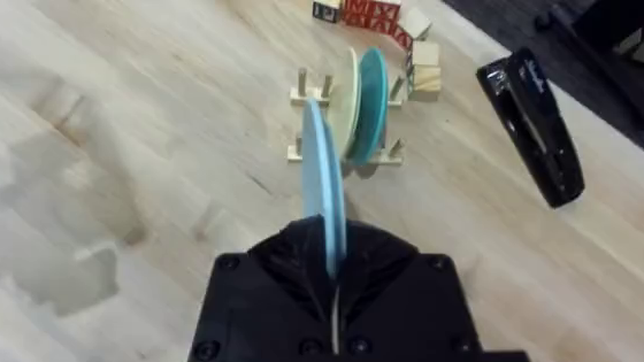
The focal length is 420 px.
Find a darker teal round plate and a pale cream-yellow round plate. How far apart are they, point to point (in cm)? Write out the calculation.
Darker teal round plate: at (376, 89), depth ~ 38.4 cm
Pale cream-yellow round plate: at (354, 101), depth ~ 37.3 cm
Offset across the image ~ 2.5 cm
Depth offset = 38.4 - 37.3 = 1.1 cm
Distance = sqrt(offset across the image**2 + depth offset**2) = sqrt(2.5**2 + 1.1**2) = 2.7 cm
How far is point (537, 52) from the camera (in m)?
1.48
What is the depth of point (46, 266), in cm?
43.3
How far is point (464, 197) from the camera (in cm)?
47.8
